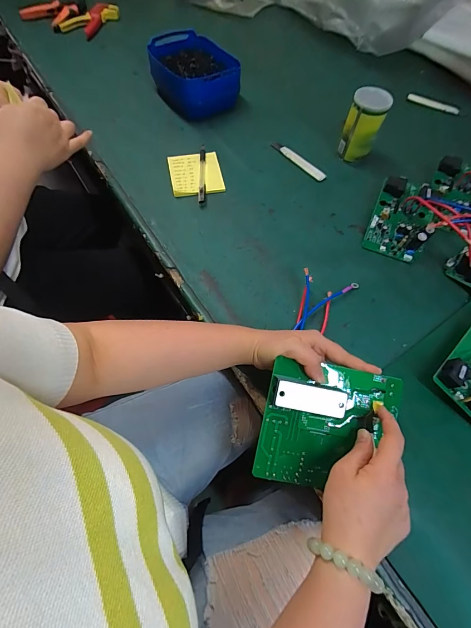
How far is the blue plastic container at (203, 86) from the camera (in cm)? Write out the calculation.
Edges: (150, 72), (240, 72)
Real size across the line of sight ~ 20.2 cm
Size in the image = 240 - 150 = 90 px
Focal length ~ 320 px
Depth = focal length * real size / size in the image = 320 * 20.2 / 90 = 71.8 cm
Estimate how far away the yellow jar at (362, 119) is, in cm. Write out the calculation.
Edges: (379, 87), (343, 160)
Real size across the line of sight ~ 15.4 cm
Size in the image = sqrt((379 - 343)**2 + (160 - 87)**2) = 81 px
Depth = focal length * real size / size in the image = 320 * 15.4 / 81 = 60.8 cm
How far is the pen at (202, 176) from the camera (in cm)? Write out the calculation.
Edges: (203, 147), (201, 205)
Real size across the line of sight ~ 11.2 cm
Size in the image = sqrt((203 - 201)**2 + (205 - 147)**2) = 58 px
Depth = focal length * real size / size in the image = 320 * 11.2 / 58 = 61.8 cm
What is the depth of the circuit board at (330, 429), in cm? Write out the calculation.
Edges: (268, 390), (397, 416)
Real size across the line of sight ~ 14.9 cm
Size in the image = sqrt((397 - 268)**2 + (416 - 390)**2) = 132 px
Depth = focal length * real size / size in the image = 320 * 14.9 / 132 = 36.1 cm
